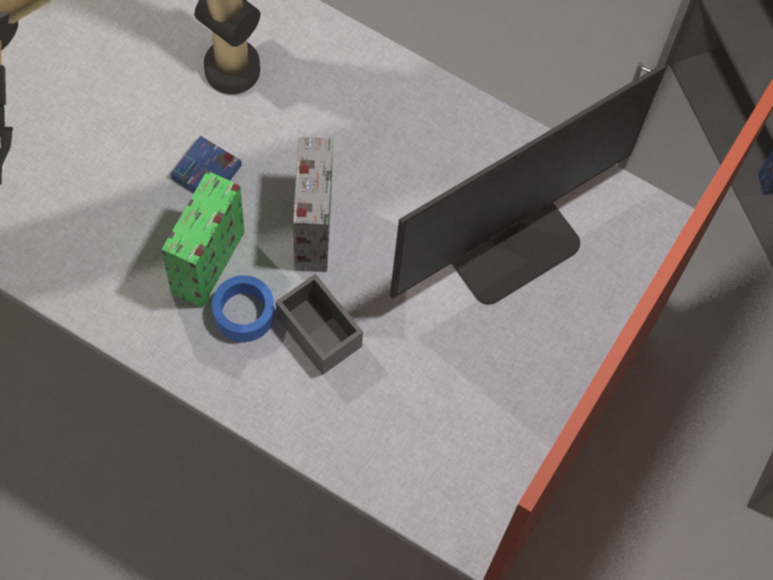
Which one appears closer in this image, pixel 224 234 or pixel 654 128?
pixel 224 234

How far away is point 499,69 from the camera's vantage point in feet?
12.40

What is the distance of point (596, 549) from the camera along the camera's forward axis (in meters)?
3.37

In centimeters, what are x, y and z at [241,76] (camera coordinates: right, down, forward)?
(-26.4, -38.8, 297.8)

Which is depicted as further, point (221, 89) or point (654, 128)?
point (654, 128)

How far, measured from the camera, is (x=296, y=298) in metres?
2.81

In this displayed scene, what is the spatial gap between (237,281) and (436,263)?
1.137 ft

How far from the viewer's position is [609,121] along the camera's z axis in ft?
8.77

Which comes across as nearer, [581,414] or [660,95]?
[581,414]

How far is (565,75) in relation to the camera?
3.78 metres

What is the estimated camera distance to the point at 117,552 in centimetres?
332.3

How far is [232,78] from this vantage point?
2975mm

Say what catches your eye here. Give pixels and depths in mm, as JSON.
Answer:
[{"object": "box", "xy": [312, 204], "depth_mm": 2701}]

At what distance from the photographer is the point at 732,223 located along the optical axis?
3.66m

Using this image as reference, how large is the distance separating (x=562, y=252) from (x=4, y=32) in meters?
1.03

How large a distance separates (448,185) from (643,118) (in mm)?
384

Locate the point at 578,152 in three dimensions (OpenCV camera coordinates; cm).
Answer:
(31.9, -22.7, 271.5)

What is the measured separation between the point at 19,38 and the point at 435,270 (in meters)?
0.91
